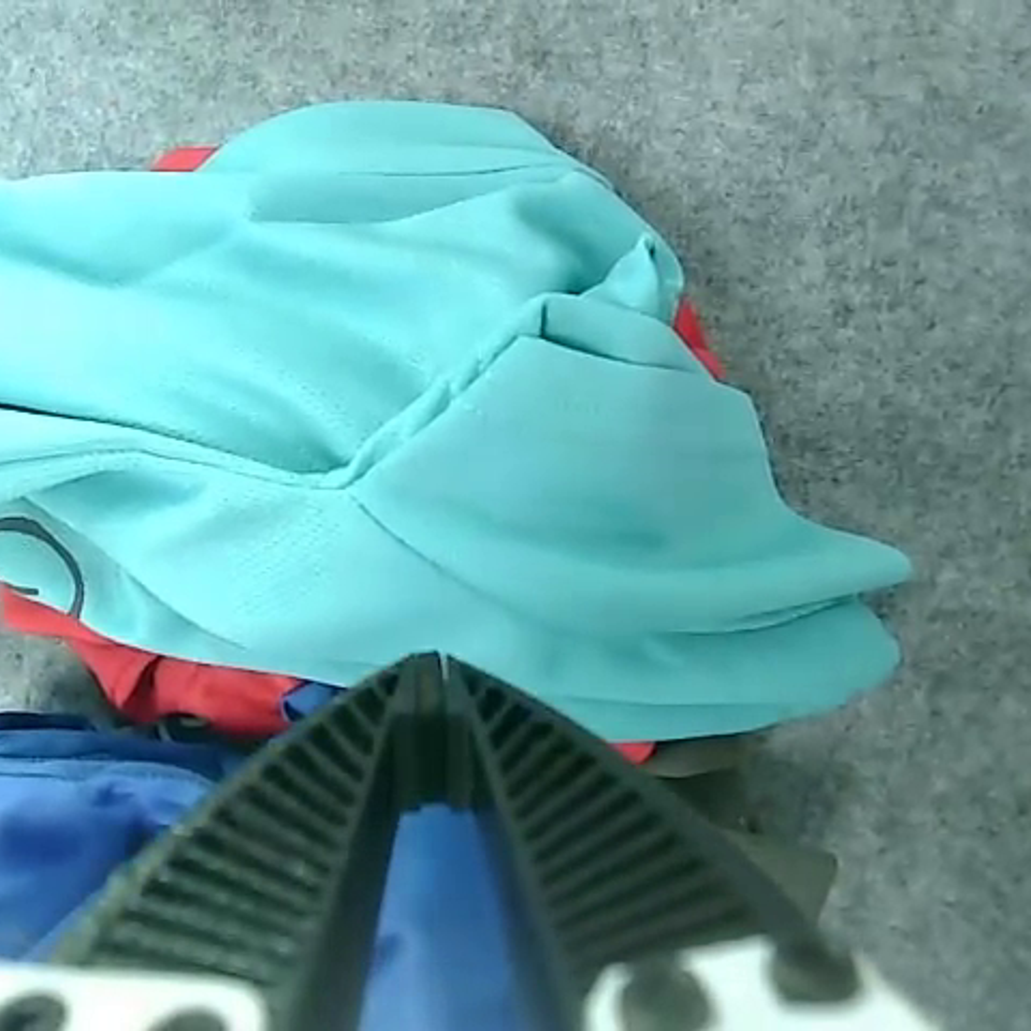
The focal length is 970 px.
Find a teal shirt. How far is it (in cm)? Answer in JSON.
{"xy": [351, 411], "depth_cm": 17.9}
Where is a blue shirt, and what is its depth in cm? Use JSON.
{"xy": [7, 858], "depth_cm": 22.3}
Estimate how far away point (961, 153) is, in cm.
26.8
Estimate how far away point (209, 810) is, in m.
0.100
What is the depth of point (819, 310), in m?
0.269
